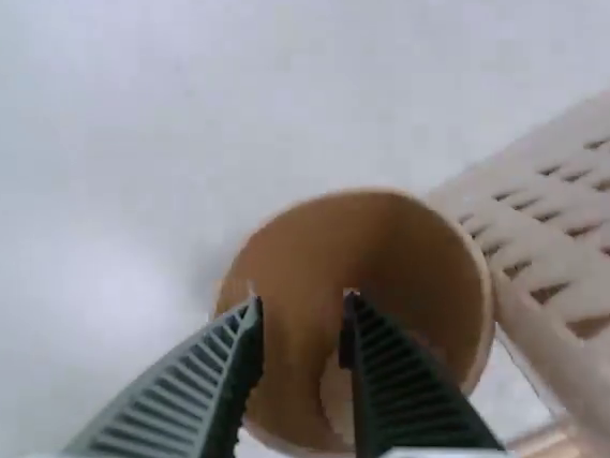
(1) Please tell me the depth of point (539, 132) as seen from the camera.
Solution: 18.1 cm.
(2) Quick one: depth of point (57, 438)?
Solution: 22.3 cm.
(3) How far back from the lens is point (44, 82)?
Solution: 17.0 cm.
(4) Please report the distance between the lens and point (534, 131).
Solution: 18.1 cm.
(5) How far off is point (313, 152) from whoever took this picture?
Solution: 18.1 cm.
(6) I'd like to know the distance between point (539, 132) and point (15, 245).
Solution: 20.3 cm.
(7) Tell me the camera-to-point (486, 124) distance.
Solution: 17.9 cm.
